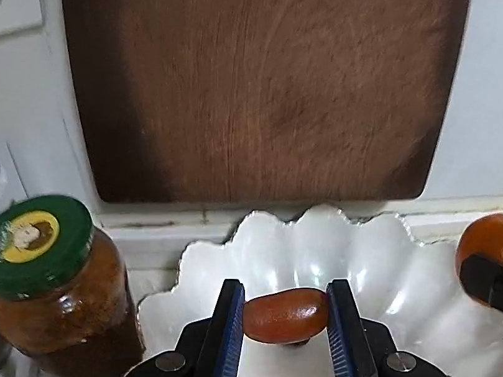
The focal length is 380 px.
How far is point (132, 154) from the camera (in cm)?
26.1
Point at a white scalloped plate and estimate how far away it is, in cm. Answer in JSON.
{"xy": [420, 268], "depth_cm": 31.9}
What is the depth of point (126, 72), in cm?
22.5
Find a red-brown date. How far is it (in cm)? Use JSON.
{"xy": [285, 316], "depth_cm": 11.3}
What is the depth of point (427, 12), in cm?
21.7
